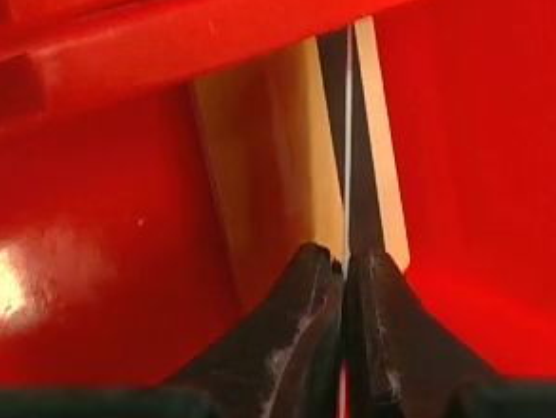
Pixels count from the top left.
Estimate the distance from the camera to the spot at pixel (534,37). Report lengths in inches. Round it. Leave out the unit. 6
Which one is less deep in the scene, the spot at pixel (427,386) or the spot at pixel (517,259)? spot at pixel (427,386)
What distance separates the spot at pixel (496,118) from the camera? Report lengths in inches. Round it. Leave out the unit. 7
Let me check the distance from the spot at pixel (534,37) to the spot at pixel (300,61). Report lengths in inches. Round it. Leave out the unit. 2
